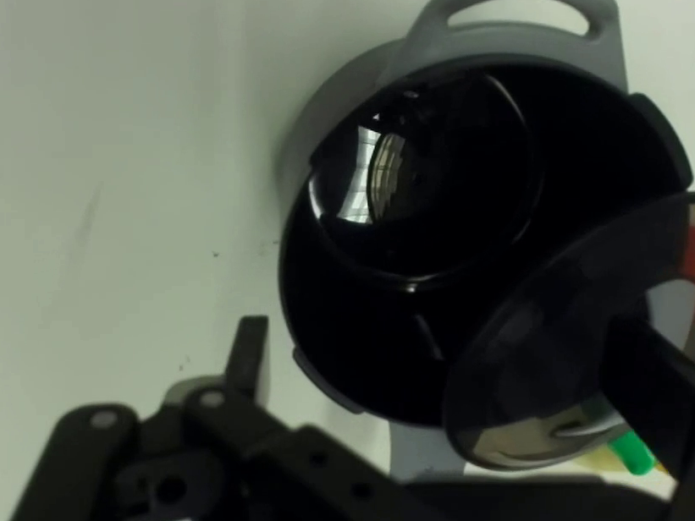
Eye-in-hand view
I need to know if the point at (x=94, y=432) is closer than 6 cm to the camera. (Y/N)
N
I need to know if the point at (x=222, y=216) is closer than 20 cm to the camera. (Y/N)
N
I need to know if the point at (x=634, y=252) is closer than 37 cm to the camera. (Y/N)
Y
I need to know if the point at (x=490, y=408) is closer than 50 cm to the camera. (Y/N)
Y
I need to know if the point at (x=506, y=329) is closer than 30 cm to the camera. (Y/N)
Y
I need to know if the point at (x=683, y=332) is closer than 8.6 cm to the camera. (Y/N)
N
